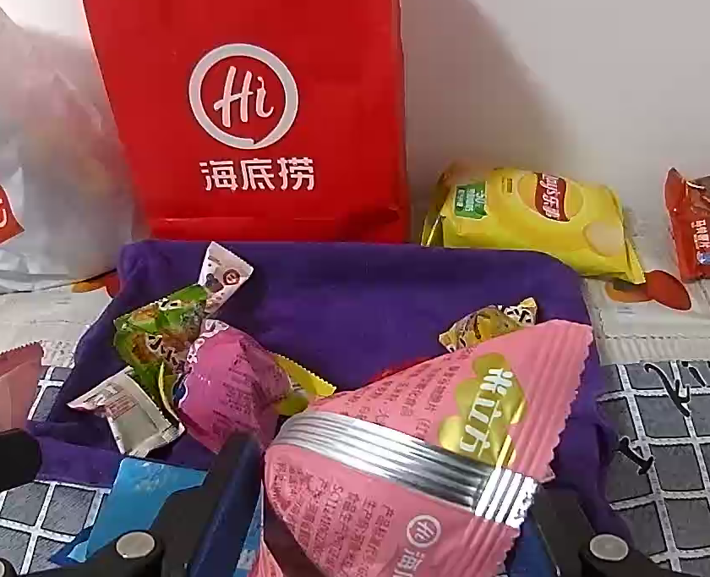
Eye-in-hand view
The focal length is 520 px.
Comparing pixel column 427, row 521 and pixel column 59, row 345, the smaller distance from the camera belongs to pixel column 427, row 521.
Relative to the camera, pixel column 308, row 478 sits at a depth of 92 mm.
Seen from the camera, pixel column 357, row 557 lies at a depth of 85 mm.
